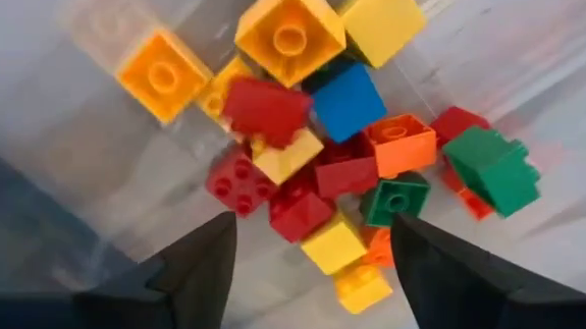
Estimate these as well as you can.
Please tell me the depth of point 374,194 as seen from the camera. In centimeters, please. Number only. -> 18.3
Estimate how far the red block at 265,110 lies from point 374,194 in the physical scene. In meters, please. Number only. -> 0.078
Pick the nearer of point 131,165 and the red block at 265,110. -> red block at 265,110
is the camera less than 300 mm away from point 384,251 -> Yes
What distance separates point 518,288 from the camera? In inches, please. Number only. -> 2.4
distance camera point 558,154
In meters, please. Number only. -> 0.226
